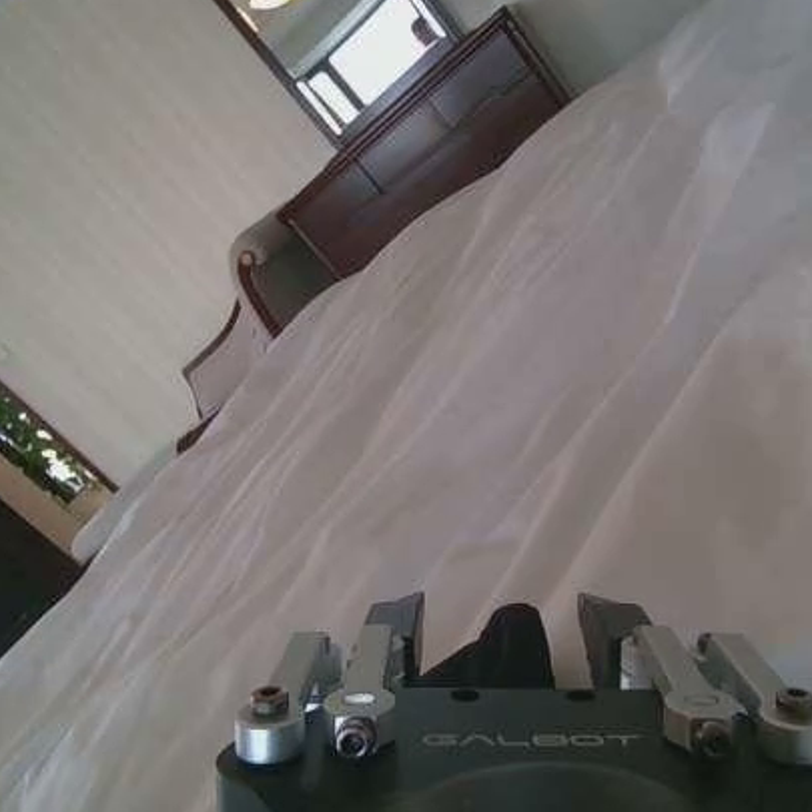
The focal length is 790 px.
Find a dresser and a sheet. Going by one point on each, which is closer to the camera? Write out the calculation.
Dresser: pixel (486, 93), depth ≈ 280.0 cm
Sheet: pixel (752, 359), depth ≈ 30.8 cm
Compare the depths: 30.8 < 280.0
Closer: sheet
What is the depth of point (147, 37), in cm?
329.7
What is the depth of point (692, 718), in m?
0.12
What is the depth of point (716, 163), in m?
0.50
